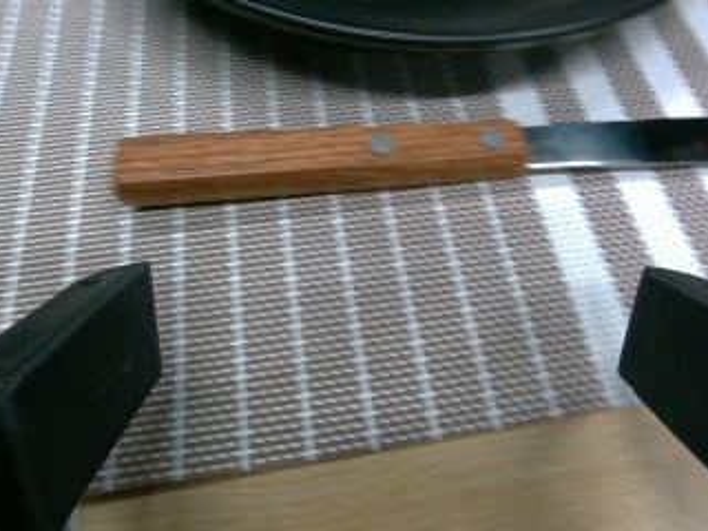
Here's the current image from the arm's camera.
Q: Find the depth of the striped mat at (319, 308). (in centimeters)
A: 10.8 centimeters
Q: What's the spatial distance between the striped mat at (319, 308) and point (479, 430)? (in centimeters)
A: 4.2 centimeters
Q: What depth would a depth sensor at the camera report for the steel blade at (673, 140)? (in centimeters)
A: 12.7 centimeters
